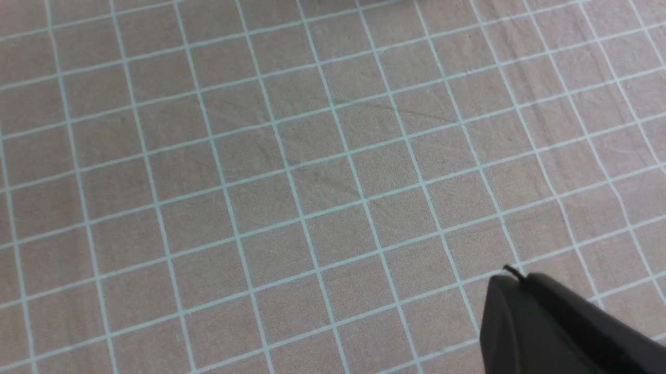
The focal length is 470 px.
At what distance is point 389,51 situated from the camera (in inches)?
15.88

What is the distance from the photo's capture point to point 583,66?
42.0cm

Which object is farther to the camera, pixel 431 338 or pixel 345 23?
pixel 345 23

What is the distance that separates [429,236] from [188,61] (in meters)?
0.238

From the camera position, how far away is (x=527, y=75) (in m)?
0.411

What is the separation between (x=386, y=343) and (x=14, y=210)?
0.281 metres

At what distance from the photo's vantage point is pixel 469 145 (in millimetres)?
385

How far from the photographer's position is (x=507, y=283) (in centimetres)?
10.9

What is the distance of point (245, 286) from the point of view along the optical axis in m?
0.336

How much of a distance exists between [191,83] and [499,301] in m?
0.330

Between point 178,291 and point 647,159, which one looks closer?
point 178,291

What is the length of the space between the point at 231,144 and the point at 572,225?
0.904 feet

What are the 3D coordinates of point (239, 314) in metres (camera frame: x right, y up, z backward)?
(-0.068, -0.085, -0.330)

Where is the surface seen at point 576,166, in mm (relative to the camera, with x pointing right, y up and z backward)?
(198, 22, -390)

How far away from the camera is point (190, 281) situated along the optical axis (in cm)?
33.3

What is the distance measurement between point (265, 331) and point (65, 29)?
0.288 metres

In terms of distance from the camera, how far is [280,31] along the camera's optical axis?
0.398 meters

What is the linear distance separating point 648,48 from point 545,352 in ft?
1.502

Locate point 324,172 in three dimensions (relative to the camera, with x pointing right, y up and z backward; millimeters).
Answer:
(-10, 16, -366)

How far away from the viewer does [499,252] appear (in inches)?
14.20

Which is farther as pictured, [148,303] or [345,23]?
[345,23]
